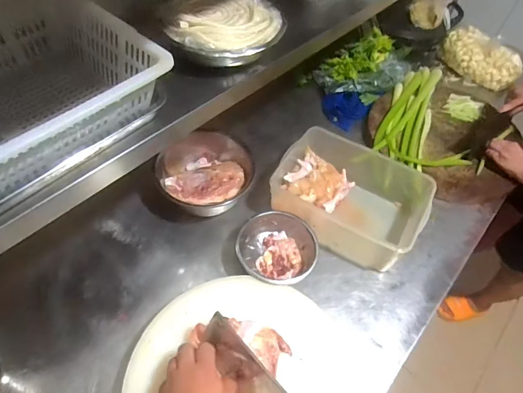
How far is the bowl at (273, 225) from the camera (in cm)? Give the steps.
Opposite edges: (234, 247), (318, 247)
True span ≈ 17.4 cm
Span in pixels = 318 - 234 = 84 px
Focal length ≈ 380 px
Depth = focal length · true span / span in pixels = 380 · 17.4 / 84 = 78.7 cm
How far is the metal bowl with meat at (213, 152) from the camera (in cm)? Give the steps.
Opposite edges: (154, 171), (255, 171)
True span ≈ 23.8 cm
Span in pixels = 255 - 154 = 101 px
Depth = focal length · true span / span in pixels = 380 · 23.8 / 101 = 89.5 cm
